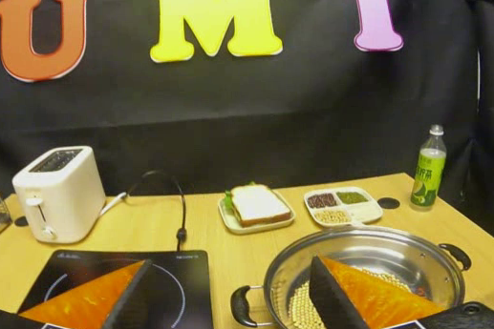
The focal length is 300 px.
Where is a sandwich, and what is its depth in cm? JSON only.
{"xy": [259, 209], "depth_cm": 58.3}
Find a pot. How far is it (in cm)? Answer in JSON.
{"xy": [395, 255], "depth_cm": 39.0}
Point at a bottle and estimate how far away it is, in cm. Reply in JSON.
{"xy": [433, 154], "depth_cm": 52.4}
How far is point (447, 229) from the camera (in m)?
0.495
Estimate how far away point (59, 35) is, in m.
0.682
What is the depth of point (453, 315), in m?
0.063
